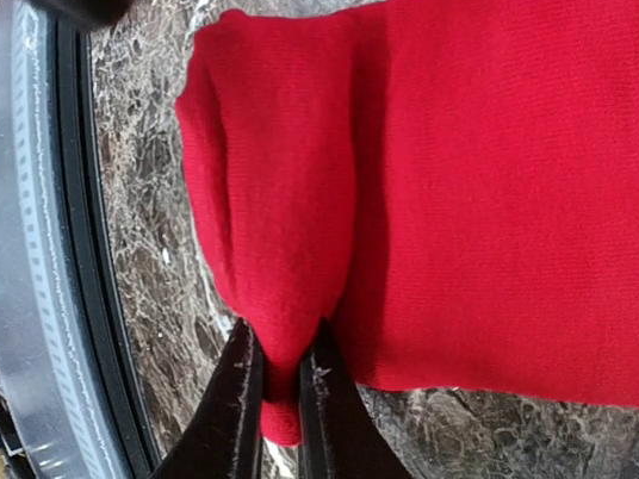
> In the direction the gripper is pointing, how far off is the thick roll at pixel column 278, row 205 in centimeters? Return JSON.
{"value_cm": 0.7}
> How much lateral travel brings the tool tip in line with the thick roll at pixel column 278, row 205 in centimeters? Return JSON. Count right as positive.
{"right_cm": -0.1}
